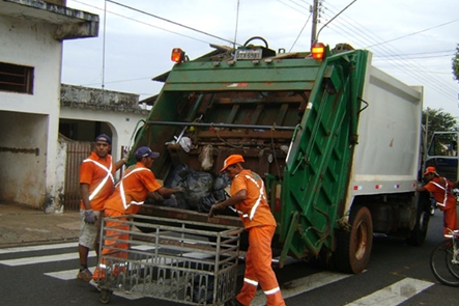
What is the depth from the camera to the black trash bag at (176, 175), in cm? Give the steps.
Edges: (164, 185), (191, 168)
Physical size parallel to the image plane ≈ 38.4 cm
Apparent size = √((191 - 164)² + (185 - 168)²) = 32 px
Focal length ≈ 550 px
Distance from the camera = focal length · physical size / apparent size = 550 · 38.4 / 32 = 660.0 cm
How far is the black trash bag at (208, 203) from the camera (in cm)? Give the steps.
Edges: (214, 193), (198, 211)
Physical size parallel to the image plane ≈ 25.6 cm
Apparent size = √((214 - 198)² + (211 - 193)²) = 24 px
Distance from the camera = focal length · physical size / apparent size = 550 · 25.6 / 24 = 586.7 cm
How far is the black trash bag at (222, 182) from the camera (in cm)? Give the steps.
Edges: (224, 172), (224, 189)
Physical size parallel to the image plane ≈ 19.3 cm
Apparent size = 189 - 172 = 17 px
Distance from the camera = focal length · physical size / apparent size = 550 · 19.3 / 17 = 624.4 cm
